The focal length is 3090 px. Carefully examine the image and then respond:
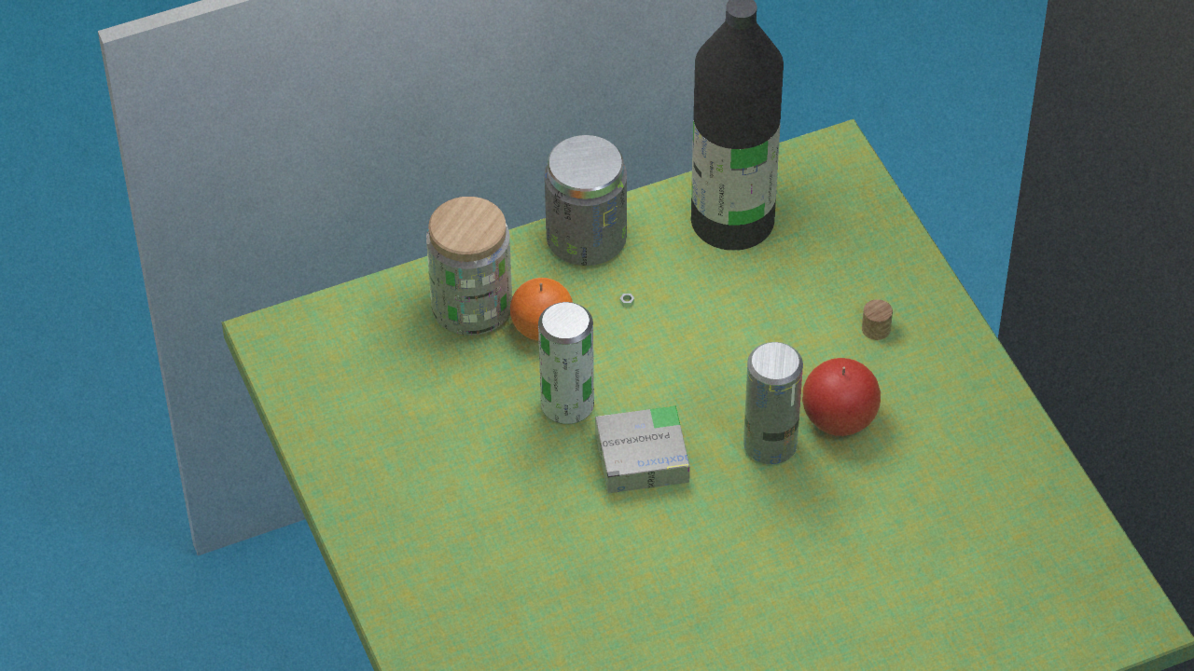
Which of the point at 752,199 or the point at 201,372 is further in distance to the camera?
the point at 201,372

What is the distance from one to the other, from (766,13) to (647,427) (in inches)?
66.79

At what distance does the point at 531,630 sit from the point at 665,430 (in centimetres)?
25.4

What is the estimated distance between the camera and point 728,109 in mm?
3055

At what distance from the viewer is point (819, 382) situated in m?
3.023

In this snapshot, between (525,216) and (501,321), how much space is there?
63.5cm

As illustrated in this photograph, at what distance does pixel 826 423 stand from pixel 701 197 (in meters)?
0.299

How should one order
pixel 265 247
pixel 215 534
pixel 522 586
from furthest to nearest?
pixel 215 534 > pixel 265 247 > pixel 522 586

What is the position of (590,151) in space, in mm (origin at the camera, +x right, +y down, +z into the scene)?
(-7, -187, 3146)

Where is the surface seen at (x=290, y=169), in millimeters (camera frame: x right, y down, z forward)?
(-350, -190, 3534)

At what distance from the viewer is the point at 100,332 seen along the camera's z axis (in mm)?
4239

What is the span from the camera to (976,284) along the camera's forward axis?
168.61 inches

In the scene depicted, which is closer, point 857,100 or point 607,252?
point 607,252

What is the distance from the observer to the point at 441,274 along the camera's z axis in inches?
121.25

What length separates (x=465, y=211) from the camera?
10.107 ft

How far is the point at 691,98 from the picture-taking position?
12.230 ft

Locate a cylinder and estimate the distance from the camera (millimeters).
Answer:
(877, 320), 3117 millimeters

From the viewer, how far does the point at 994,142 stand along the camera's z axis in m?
4.452
